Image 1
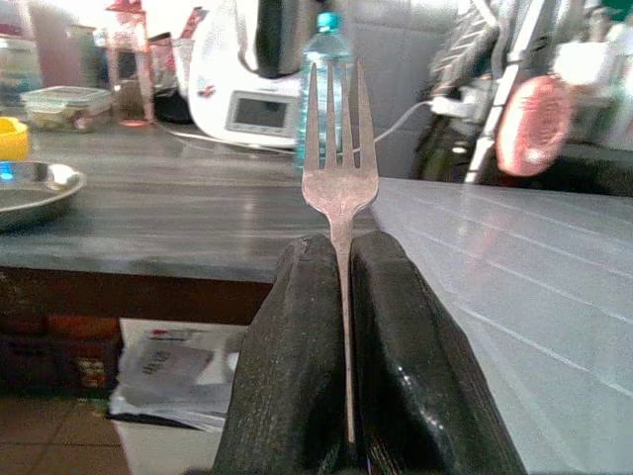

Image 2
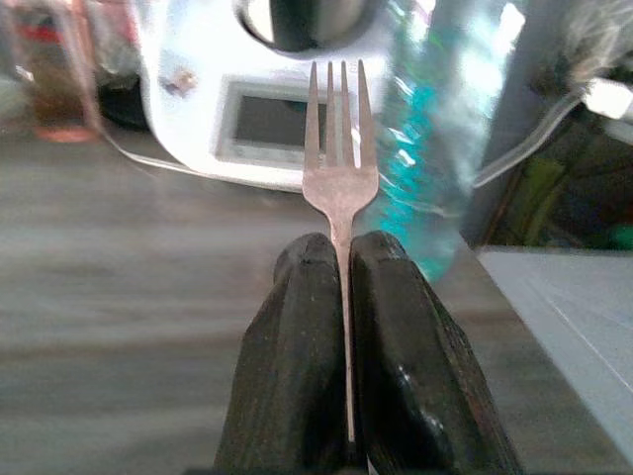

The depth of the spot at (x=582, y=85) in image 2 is 48cm.
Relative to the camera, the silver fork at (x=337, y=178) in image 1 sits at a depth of 13cm.
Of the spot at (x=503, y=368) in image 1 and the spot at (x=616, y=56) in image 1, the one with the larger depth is the spot at (x=616, y=56) in image 1.
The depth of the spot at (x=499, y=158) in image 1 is 64cm.
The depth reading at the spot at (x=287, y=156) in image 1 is 72cm.
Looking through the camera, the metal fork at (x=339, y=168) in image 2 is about 13cm away.
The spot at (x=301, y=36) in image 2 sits 39cm from the camera.
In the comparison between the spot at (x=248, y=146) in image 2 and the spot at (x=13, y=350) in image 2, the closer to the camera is the spot at (x=13, y=350) in image 2.
